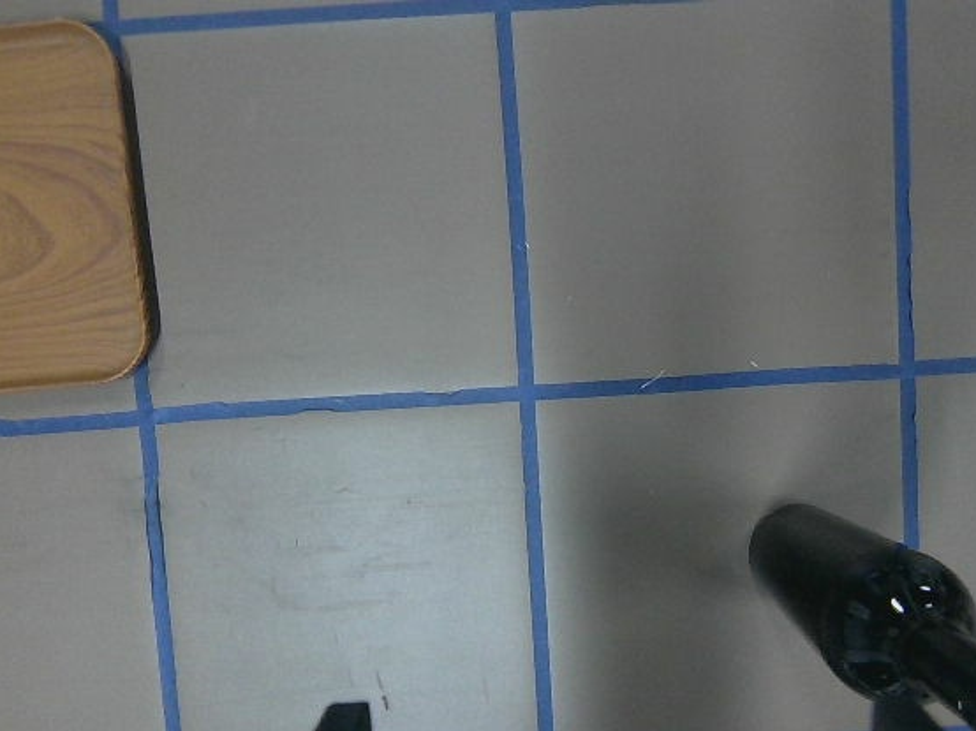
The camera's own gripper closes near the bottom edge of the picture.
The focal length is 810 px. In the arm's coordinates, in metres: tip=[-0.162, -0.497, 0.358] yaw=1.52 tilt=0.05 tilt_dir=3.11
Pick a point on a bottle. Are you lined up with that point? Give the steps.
Bottle: pixel (890, 617)
Spot straight below the gripper: (573, 485)
Error right in the picture ≈ 0.131 m
Error up in the picture ≈ -0.036 m
Picture right, in the arm's axes = (cos(yaw), sin(yaw)) = (cos(1.52), sin(1.52)) = (0.051, 0.999)
Picture up, in the arm's axes = (-sin(yaw), cos(yaw)) = (-0.999, 0.051)
Move = error right × picture right + error up × picture up = 0.131 × (0.051, 0.999) + (-0.036) × (-0.999, 0.051) = (0.043, 0.129) m
New position = tip + move = (-0.162, -0.497) + (0.043, 0.129) = (-0.119, -0.368) m
Length of the move = √(0.043² + 0.129²) = 0.136 m
Lined up (within 0.02 m)? 0.136 ≥ 0.02, so no
